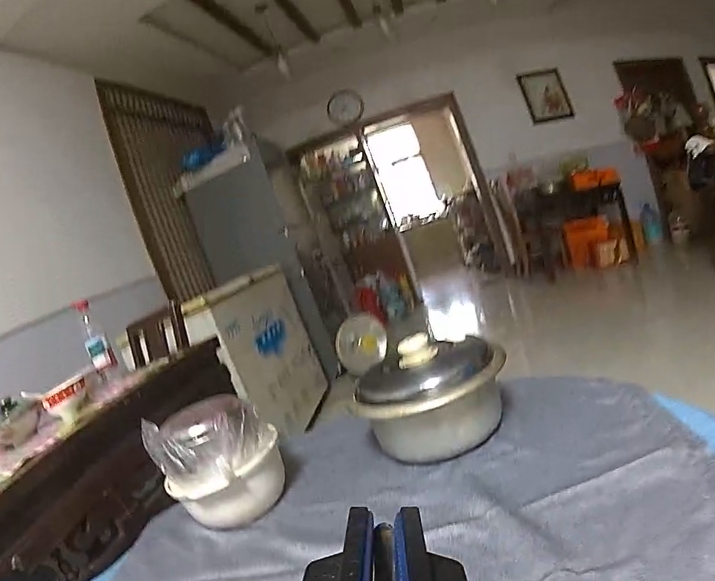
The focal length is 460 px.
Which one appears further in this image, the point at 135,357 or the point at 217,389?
the point at 135,357

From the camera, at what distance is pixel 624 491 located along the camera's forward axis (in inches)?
13.88

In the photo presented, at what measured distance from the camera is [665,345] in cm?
186.9

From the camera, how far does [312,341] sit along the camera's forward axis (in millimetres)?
2993

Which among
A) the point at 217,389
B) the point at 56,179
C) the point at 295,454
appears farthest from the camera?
the point at 56,179

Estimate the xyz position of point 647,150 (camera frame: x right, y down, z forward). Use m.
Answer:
(2.979, -1.688, 4.013)

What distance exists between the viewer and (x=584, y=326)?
2488mm

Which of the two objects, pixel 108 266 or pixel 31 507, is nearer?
pixel 31 507

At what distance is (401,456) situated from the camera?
56.0 centimetres

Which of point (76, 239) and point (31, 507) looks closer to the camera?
point (31, 507)

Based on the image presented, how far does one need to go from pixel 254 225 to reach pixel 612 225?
3126 mm

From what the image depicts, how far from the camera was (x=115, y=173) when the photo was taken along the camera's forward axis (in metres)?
2.487

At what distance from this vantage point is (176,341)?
58.14 inches

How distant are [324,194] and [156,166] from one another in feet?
7.211

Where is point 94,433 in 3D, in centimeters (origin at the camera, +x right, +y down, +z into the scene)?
(-43.4, 20.8, 63.1)

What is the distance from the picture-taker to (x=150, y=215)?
272.7 centimetres

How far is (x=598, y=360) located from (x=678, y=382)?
505 mm

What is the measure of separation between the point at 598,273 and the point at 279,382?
114.83 inches

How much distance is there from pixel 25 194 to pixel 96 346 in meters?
1.336

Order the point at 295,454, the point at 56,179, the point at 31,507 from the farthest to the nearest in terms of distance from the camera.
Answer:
the point at 56,179 → the point at 295,454 → the point at 31,507

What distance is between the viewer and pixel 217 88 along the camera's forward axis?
12.877 ft

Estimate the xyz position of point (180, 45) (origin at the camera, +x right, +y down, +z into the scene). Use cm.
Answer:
(-128.6, -190.1, 287.6)

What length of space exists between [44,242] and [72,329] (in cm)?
45.3
